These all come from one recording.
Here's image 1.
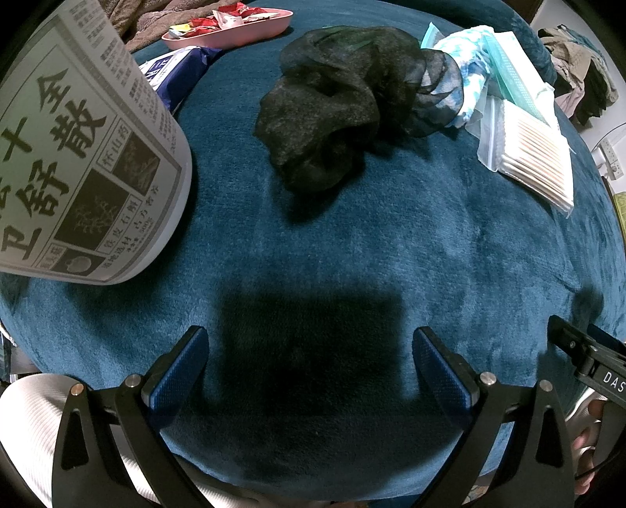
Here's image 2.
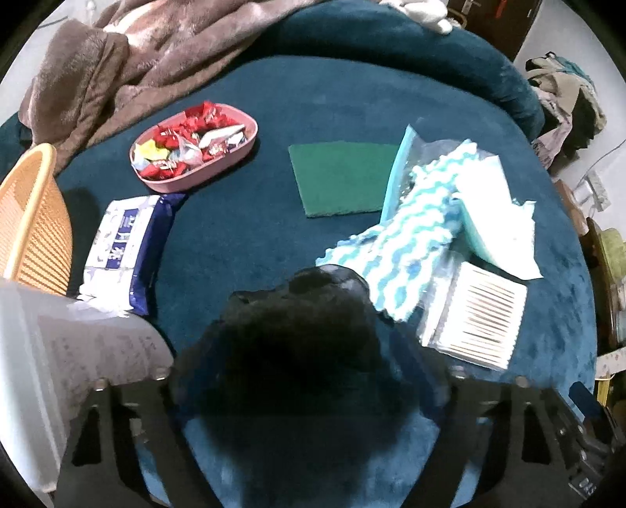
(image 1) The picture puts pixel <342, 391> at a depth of 88 mm.
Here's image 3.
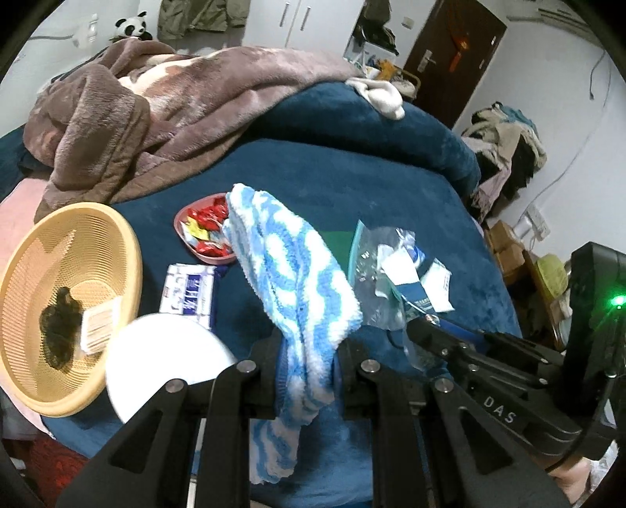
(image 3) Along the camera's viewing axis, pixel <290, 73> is 503 mm out.
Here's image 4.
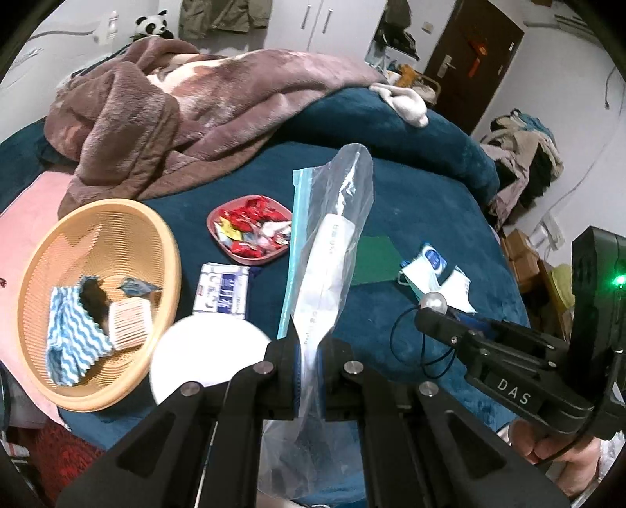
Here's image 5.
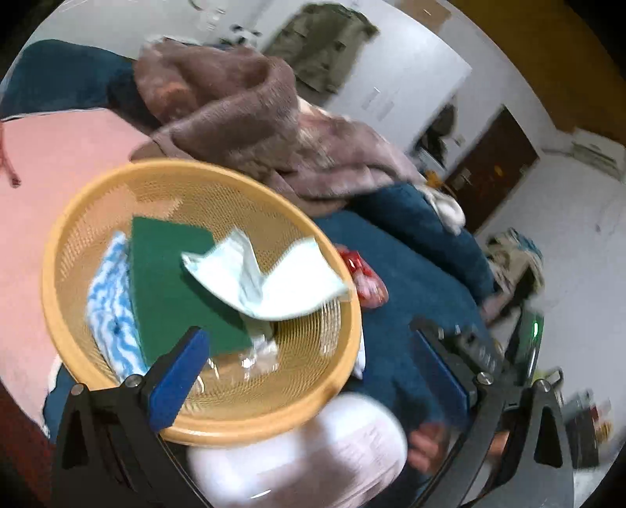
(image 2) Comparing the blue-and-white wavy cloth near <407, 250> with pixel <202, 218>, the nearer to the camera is the blue-and-white wavy cloth near <407, 250>.
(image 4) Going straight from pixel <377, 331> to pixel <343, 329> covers 53 mm.
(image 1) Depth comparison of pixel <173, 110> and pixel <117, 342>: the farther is pixel <173, 110>.
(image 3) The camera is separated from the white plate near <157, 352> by 124 mm.
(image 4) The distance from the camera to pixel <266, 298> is 330 mm.
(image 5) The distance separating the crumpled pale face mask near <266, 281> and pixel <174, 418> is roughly 147 mm.
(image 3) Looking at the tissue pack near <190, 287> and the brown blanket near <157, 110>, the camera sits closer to the tissue pack.
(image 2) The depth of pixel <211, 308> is 163 mm.
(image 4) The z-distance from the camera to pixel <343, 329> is 323 mm.
